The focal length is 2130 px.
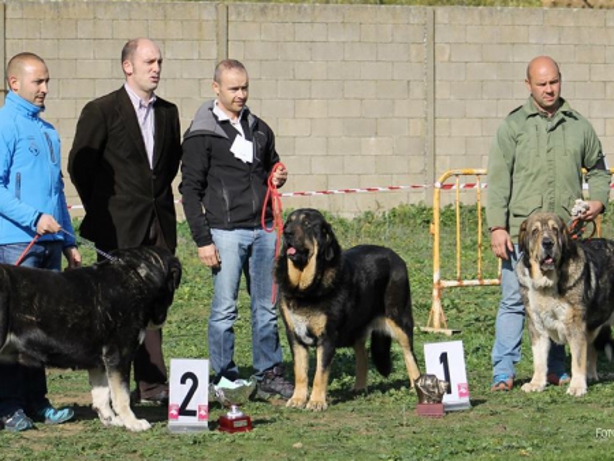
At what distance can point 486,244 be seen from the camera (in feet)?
85.6

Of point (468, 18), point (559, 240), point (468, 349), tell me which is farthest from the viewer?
point (468, 18)

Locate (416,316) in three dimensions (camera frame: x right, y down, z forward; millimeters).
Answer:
(981, 773, 19130)

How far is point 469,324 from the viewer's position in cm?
1833

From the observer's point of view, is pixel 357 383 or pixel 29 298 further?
pixel 357 383

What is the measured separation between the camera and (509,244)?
1396 cm

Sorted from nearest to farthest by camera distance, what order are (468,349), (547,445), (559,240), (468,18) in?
(547,445) < (559,240) < (468,349) < (468,18)

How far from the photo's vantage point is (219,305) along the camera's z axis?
13.6 m

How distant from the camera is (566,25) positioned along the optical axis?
102 feet

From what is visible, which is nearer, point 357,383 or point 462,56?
point 357,383

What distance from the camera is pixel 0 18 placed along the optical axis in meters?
28.3

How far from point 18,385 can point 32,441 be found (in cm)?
65

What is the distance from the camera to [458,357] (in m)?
13.1

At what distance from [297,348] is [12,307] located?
236 centimetres

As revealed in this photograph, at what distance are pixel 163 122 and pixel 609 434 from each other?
358 cm

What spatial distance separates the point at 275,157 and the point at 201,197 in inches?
29.7

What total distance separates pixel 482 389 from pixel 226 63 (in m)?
2.81

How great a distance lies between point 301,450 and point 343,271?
7.33 feet

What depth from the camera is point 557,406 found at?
12981 mm

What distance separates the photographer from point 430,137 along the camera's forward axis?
3046 cm

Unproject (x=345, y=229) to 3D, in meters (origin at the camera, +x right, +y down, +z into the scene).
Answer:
(0.51, -0.02, 28.67)

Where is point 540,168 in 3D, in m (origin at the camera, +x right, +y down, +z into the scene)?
(1.53, -0.40, 13.95)
